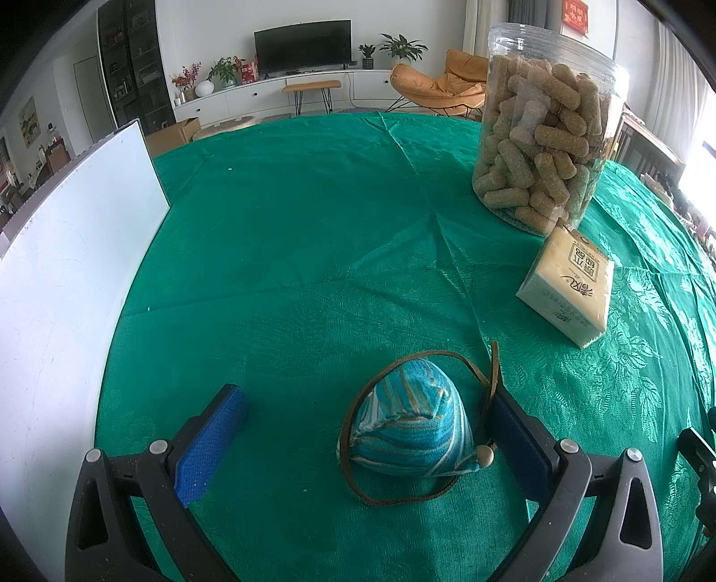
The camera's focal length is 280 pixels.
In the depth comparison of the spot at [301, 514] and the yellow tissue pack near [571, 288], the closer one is the spot at [301, 514].
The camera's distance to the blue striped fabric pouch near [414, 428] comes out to 2.8 inches.
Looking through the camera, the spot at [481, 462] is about 3.3 inches away.
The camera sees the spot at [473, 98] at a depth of 47.1 inches.
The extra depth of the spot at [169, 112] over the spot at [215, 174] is 60.1 inches.
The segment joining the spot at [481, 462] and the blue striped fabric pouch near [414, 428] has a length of 1.6 inches.
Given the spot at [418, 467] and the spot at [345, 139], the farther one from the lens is the spot at [345, 139].
